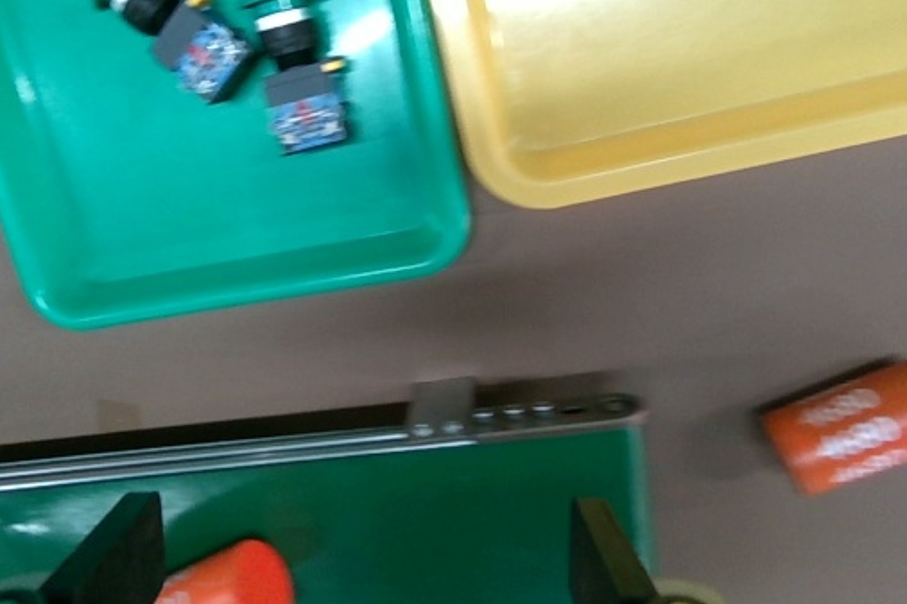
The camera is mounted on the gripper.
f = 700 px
Q: To grab the green tray @ (149, 201), do I steer left or right? Tell me briefly.
A: Confirmed: left.
Q: How far in front of the tool tip does the green tray @ (149, 201) sit along the gripper's axis, ignoring sideways offset? Give it in m. Round it. Tell me briefly.
A: Around 0.24 m forward.
